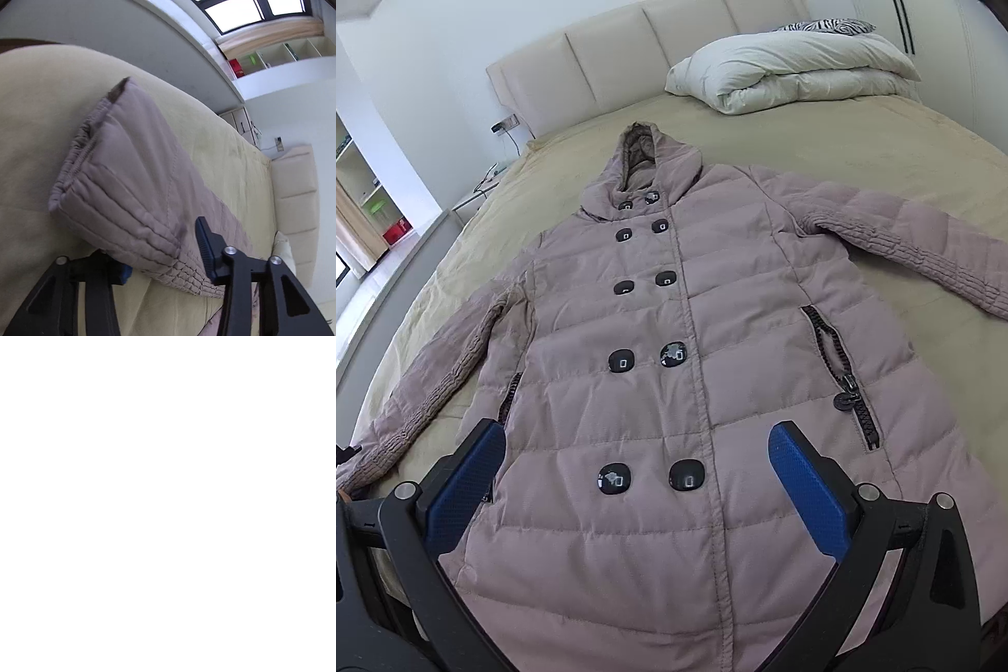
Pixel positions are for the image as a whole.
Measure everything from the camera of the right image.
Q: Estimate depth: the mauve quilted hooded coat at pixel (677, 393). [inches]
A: 11.1in
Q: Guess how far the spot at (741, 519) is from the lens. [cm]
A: 19.5cm
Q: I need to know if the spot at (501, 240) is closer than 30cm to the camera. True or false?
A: false
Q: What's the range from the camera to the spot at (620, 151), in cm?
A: 64.8cm
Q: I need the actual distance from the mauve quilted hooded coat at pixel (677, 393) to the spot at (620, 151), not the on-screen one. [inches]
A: 24.2in
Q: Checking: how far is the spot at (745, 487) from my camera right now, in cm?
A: 21.0cm
